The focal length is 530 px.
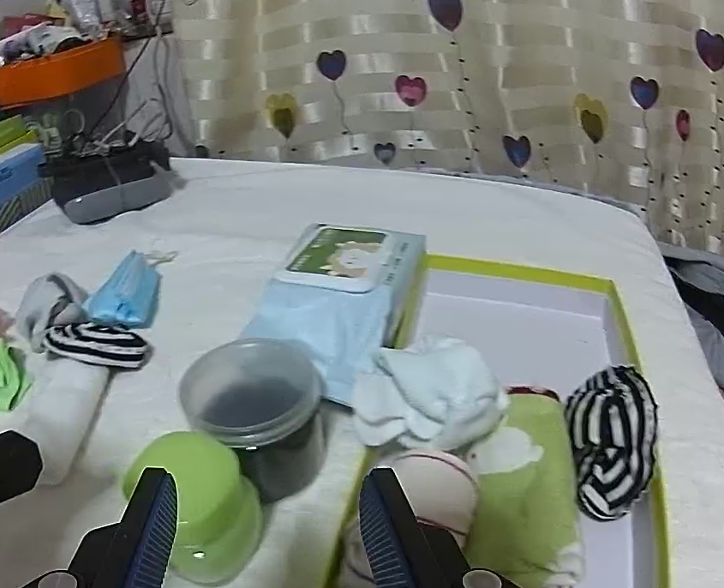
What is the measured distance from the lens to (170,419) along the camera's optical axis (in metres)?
0.308

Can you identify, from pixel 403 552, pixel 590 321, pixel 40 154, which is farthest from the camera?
pixel 40 154

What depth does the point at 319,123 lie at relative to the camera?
786 millimetres

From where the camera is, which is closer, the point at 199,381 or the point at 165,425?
the point at 199,381

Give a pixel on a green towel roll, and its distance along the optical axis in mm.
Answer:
(529, 492), 222 mm

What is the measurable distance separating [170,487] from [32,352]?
34.0 centimetres

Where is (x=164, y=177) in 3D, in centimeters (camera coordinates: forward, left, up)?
(61.7, 24.1, 15.0)

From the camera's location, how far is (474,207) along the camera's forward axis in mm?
556

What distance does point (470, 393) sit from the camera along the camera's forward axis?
0.221 m

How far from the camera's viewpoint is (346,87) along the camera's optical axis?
0.753 m

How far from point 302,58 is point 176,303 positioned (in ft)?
1.590

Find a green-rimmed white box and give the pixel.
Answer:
(541, 321)

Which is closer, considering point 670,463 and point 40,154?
point 670,463

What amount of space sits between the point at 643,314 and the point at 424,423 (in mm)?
271

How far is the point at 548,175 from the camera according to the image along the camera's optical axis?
755mm

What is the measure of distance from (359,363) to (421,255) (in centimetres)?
12.3

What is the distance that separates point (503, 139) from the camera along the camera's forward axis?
2.435 ft

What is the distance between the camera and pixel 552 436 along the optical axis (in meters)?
0.242

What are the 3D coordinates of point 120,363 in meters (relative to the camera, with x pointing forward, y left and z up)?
(0.332, 0.165, -0.046)

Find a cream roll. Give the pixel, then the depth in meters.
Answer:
(426, 475), 0.216 meters
